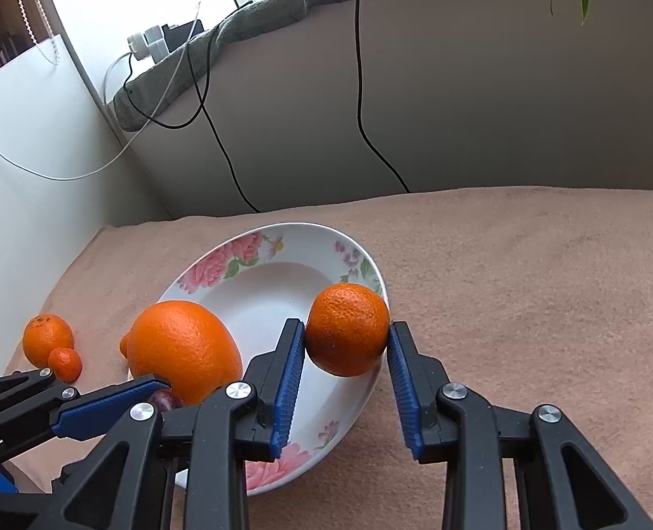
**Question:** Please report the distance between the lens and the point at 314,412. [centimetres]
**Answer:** Around 14.3cm

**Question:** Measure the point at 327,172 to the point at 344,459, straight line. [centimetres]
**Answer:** Around 36.2cm

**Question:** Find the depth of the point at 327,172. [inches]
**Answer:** Around 16.7in

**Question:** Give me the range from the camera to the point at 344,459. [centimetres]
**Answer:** Around 13.8cm

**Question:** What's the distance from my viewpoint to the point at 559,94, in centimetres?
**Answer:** Around 24.3cm

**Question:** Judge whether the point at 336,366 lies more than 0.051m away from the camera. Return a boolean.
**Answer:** True

